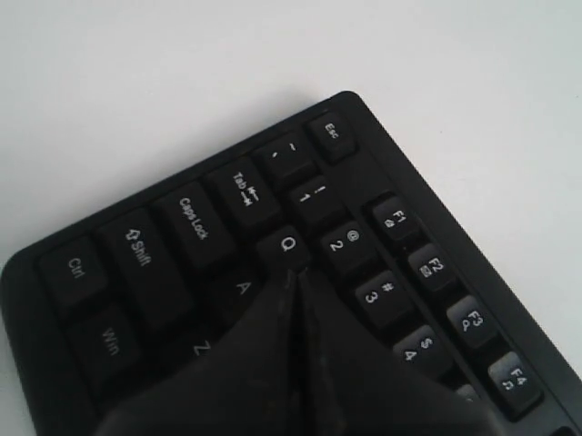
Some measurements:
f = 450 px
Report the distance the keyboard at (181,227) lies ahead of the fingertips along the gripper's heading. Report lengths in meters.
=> 0.030
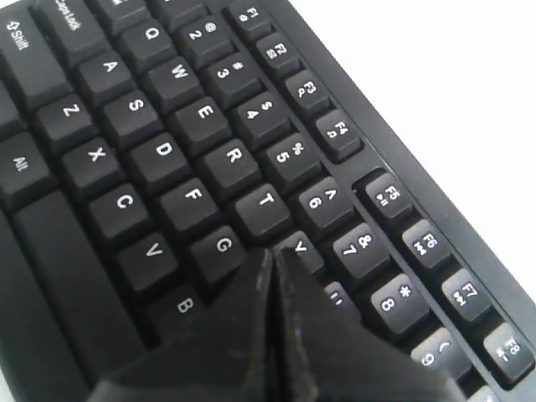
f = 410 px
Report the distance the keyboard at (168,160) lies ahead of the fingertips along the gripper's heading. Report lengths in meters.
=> 0.030
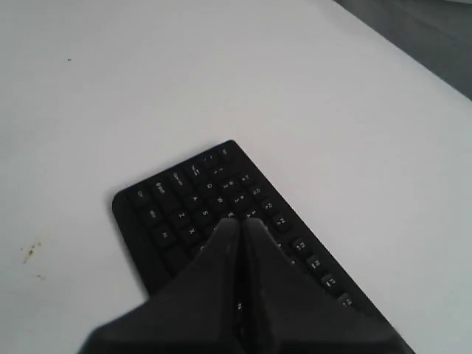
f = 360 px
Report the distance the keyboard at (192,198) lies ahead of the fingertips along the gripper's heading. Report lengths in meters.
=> 0.207
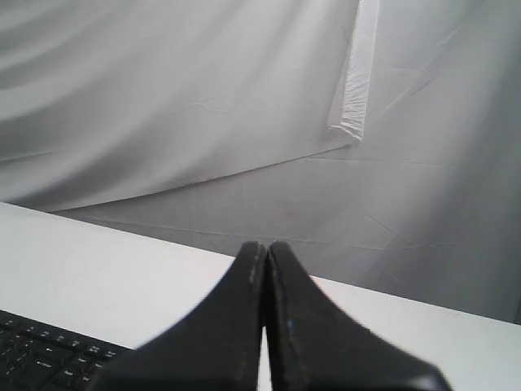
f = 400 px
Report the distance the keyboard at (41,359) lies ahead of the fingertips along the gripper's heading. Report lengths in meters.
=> 0.208
